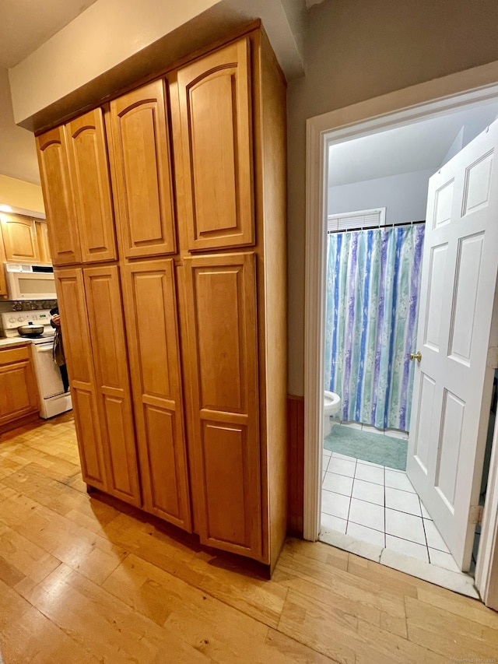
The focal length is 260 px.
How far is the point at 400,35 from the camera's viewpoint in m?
1.01

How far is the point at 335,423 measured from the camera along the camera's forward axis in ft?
9.14

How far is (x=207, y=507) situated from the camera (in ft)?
4.31

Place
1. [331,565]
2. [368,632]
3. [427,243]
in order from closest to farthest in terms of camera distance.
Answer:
[368,632]
[331,565]
[427,243]

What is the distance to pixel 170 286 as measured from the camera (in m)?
1.22

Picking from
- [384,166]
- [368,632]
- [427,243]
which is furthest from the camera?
[384,166]

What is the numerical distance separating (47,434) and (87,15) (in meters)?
3.19

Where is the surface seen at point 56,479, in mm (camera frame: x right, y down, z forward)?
(-1497, 1149, 2023)

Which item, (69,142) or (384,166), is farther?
(384,166)

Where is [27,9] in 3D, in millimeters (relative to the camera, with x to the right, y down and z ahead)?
(-956, -1391, 1124)

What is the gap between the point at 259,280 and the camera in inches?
40.8

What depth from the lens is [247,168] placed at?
0.97 m

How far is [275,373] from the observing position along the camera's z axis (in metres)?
1.19

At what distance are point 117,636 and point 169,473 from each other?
1.97 ft

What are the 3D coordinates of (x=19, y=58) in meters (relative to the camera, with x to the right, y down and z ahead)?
(-1.21, -1.44, 1.37)

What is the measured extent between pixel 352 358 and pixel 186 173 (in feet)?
7.53

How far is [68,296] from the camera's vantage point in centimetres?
157

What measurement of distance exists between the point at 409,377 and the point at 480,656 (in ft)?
5.79

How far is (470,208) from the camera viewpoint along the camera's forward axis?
4.18 ft

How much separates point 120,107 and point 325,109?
94 cm

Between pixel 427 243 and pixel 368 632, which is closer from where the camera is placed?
pixel 368 632

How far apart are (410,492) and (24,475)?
2.92 meters

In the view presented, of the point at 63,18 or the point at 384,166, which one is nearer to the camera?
the point at 63,18
